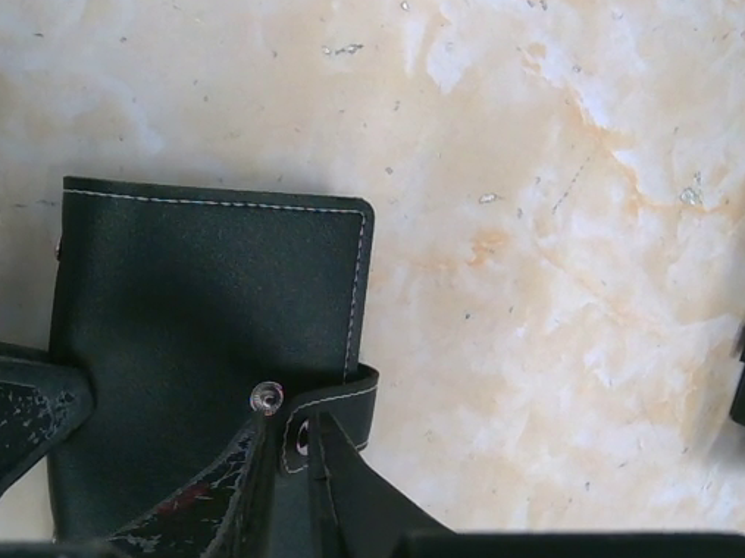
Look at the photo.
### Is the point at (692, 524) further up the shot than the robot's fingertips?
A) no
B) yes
A

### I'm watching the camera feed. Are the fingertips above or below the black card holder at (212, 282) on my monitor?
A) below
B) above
A

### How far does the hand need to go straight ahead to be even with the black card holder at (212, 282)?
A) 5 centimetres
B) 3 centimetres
B

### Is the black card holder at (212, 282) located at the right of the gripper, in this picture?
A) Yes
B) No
B

